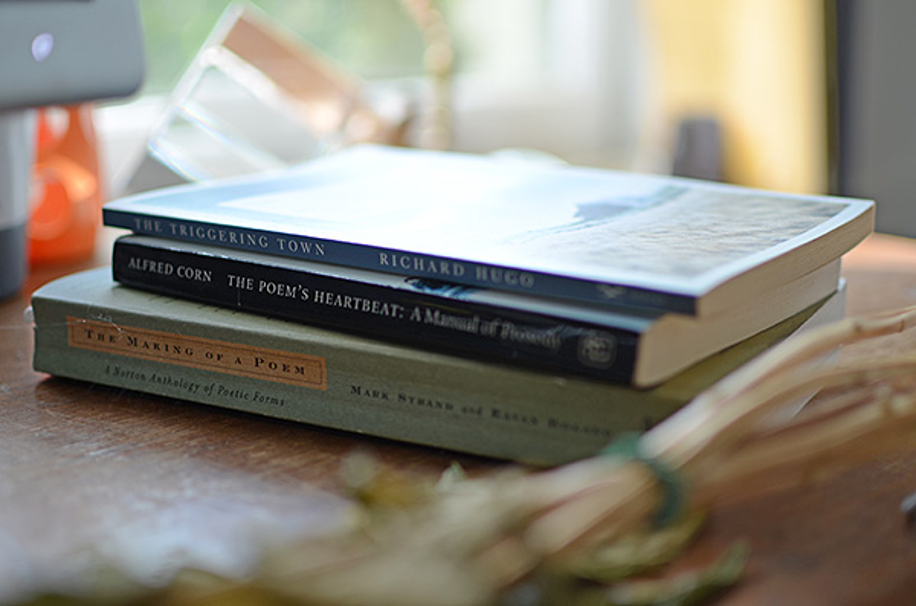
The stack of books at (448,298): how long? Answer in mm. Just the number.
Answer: 244
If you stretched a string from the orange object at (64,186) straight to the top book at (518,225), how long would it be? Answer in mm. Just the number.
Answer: 342
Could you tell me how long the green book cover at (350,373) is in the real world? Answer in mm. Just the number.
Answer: 240
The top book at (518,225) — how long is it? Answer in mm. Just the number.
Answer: 235
